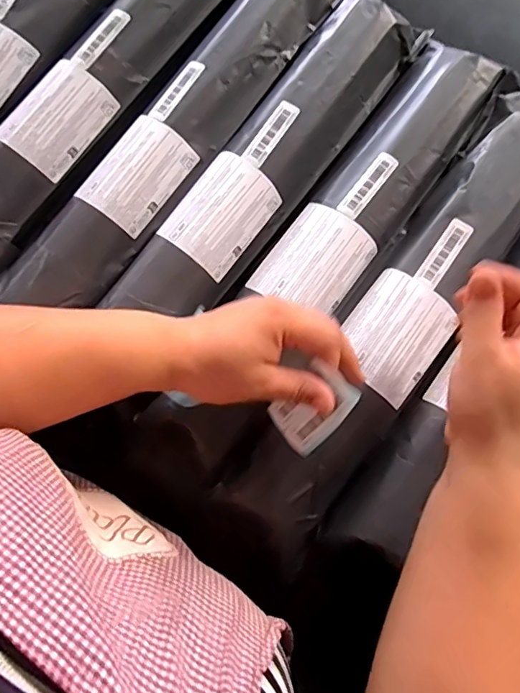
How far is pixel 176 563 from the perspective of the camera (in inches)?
12.89

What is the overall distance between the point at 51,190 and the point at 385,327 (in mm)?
332

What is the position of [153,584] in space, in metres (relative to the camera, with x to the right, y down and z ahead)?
(-0.059, 0.132, 0.292)

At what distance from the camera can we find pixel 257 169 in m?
0.449

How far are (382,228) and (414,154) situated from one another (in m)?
0.074

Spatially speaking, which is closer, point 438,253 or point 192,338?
point 192,338

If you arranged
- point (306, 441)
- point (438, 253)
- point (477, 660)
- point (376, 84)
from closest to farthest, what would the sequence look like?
1. point (477, 660)
2. point (306, 441)
3. point (438, 253)
4. point (376, 84)

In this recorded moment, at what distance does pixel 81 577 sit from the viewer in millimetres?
254

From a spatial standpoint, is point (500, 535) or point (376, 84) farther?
point (376, 84)

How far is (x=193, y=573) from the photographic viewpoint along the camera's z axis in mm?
331

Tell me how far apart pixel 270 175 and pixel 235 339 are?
193 mm

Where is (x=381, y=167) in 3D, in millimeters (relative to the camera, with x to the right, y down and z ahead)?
(109, -160, 449)

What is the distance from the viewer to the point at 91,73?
46.7 cm

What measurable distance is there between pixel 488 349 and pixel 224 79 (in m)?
0.342

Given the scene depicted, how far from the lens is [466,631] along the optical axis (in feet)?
1.036

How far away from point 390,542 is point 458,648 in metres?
0.103

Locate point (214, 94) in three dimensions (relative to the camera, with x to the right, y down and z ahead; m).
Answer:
(-0.042, -0.236, 0.468)

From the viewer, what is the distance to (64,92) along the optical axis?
0.460 metres

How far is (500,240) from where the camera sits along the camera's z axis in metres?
0.451

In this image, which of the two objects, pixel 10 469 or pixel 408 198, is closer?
pixel 10 469

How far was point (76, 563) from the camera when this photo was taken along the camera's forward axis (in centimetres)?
25.8

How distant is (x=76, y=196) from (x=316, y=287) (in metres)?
0.230

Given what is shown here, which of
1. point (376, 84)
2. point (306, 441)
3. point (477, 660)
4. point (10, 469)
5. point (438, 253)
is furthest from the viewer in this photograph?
point (376, 84)
